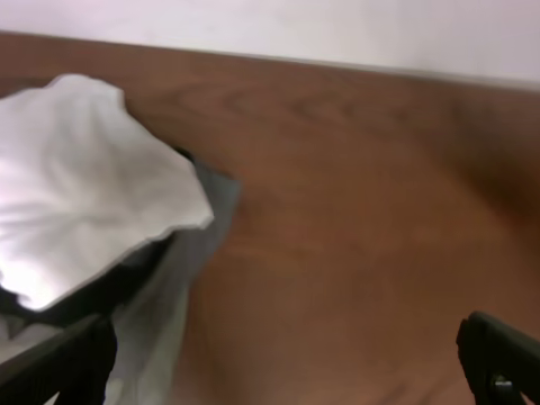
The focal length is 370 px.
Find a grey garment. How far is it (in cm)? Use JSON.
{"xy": [144, 315], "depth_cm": 34.6}
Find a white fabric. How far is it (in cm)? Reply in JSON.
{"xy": [59, 186], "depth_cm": 30.0}
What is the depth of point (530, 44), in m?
0.700
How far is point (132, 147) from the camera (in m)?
0.328
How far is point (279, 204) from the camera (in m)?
0.523
